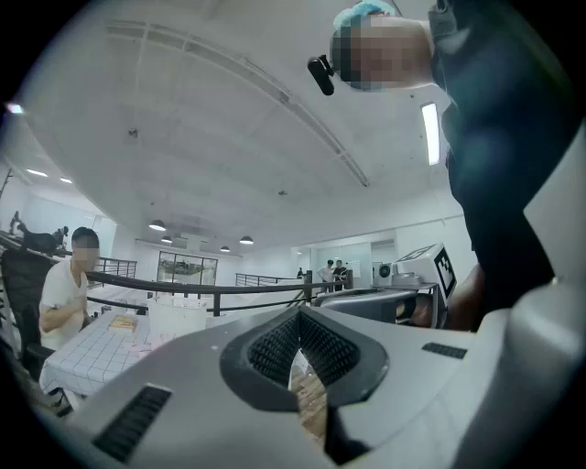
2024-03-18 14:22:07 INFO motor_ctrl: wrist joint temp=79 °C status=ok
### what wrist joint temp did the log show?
79 °C

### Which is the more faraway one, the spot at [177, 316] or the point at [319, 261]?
the point at [319, 261]

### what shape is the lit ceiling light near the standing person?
a long thin rectangle

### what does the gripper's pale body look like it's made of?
it looks like smooth, hard plastic.

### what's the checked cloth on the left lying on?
it's spread over a table in front of the seated person.

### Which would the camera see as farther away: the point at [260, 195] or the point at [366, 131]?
the point at [260, 195]

